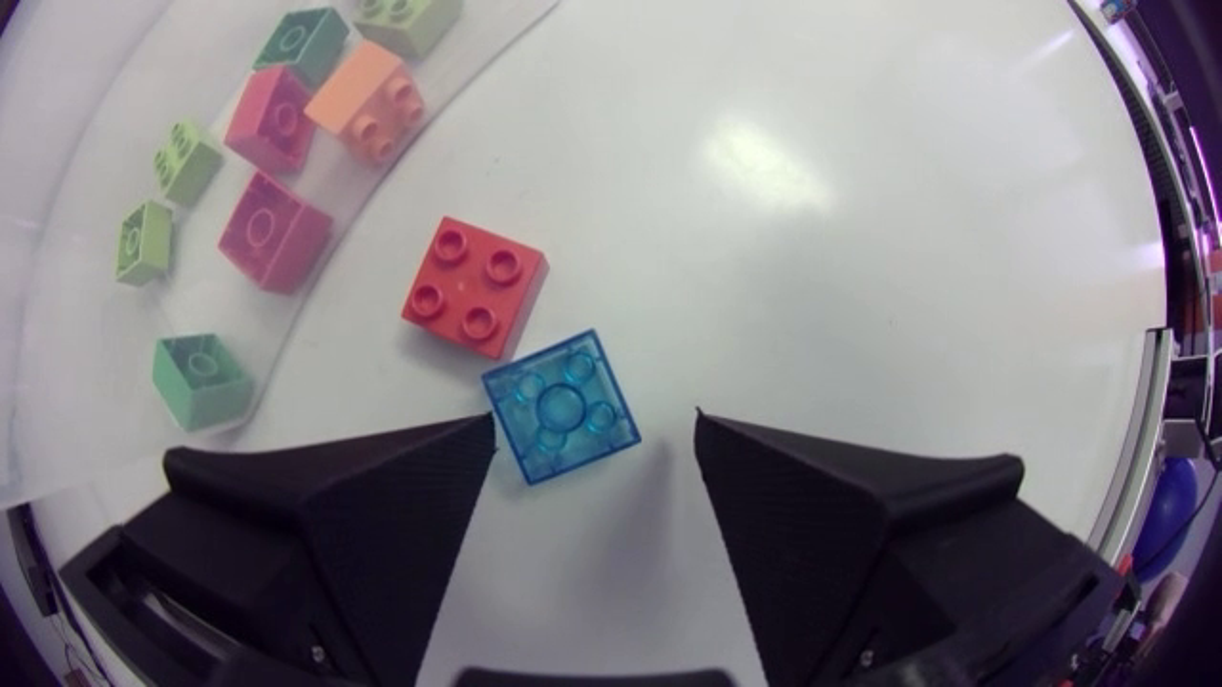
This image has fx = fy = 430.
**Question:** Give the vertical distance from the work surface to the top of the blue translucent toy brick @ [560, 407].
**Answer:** around 2.1 cm

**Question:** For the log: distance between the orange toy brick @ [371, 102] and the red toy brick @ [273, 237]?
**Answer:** around 5.3 cm

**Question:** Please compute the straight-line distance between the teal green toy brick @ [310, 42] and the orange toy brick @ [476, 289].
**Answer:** around 12.8 cm

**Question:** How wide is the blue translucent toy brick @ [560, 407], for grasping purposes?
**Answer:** around 3.1 cm

